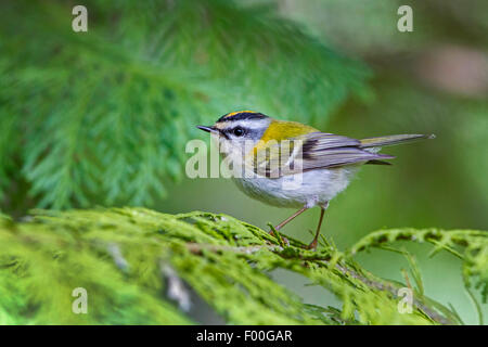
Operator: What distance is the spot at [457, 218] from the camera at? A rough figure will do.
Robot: ~350 millimeters
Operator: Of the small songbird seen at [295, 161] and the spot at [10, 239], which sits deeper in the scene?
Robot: The small songbird seen at [295, 161]
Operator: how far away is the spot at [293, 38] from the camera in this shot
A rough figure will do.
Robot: ~317 millimeters
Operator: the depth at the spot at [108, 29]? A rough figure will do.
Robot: ~333 millimeters
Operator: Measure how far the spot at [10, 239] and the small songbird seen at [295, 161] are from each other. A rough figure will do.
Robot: ~142 millimeters
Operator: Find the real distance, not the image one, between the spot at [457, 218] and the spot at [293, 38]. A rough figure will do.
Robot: ~116 millimeters
